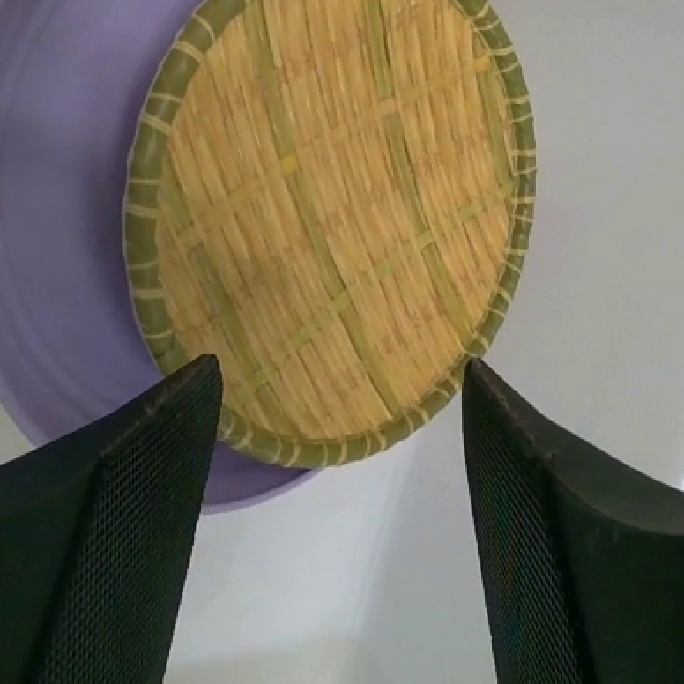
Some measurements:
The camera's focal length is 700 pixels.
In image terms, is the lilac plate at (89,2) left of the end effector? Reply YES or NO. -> YES
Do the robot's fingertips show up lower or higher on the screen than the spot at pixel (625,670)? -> The robot's fingertips are higher in the image.
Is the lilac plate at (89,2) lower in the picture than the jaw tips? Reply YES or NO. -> NO.
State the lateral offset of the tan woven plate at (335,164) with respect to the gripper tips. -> 0.4 centimeters to the left, approximately.
